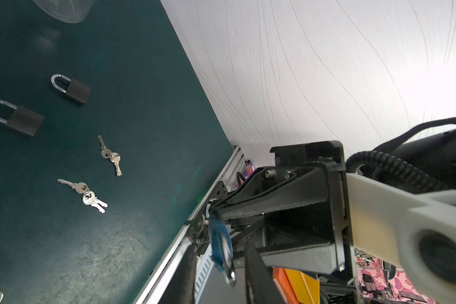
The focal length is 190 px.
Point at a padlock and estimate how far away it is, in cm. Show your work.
Pixel: (25, 120)
Endpoints: (8, 126), (17, 106)
Size in the image = √((17 - 8)² + (126 - 106)²) = 22 px
Real size ≈ 2.7 cm
Depth = focal length · real size / size in the image = 190 · 2.7 / 22 = 23.3 cm
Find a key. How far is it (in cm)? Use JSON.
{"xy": [90, 200], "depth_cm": 29.3}
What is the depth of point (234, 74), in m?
0.640
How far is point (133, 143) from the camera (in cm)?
37.9
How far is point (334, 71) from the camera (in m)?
0.526
